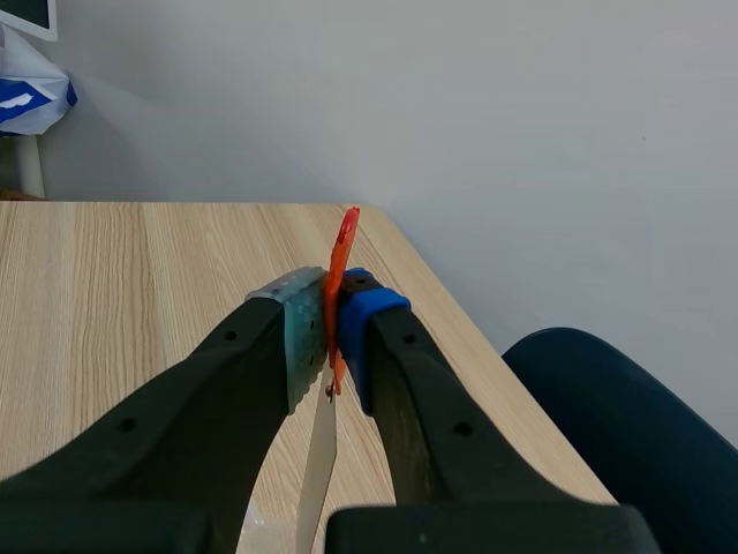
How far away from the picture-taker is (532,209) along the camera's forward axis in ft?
2.543

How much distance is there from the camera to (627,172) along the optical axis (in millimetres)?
715

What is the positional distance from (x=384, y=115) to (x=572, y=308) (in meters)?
0.513

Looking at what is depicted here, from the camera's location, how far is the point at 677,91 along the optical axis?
642 millimetres

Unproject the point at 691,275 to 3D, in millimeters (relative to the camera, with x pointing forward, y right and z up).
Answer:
(799, 565, -3)

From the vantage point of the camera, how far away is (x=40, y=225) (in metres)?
0.547

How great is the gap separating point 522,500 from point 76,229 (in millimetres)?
647

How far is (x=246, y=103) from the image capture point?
0.746 metres

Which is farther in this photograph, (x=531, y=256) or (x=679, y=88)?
(x=531, y=256)

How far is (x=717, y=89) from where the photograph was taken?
633mm

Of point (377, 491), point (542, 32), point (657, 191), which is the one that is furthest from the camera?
point (657, 191)

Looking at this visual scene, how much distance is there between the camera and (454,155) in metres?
0.745

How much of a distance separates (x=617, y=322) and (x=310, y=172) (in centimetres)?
65.6

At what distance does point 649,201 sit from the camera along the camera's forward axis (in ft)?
2.411

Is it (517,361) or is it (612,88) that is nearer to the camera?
(517,361)

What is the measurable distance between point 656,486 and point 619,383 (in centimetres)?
11.0

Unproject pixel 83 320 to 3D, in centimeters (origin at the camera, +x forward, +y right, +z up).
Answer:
(45.8, -29.9, -4.8)

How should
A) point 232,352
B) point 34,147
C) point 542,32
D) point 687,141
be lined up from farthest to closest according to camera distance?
point 34,147 → point 687,141 → point 542,32 → point 232,352

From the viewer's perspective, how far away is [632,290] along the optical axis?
0.836 m

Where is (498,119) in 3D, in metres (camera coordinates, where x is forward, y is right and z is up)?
(0.702, 0.192, 0.241)

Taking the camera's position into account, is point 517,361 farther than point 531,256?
No

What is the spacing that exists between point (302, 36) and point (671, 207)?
2.130ft

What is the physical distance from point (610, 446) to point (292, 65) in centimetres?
68.5
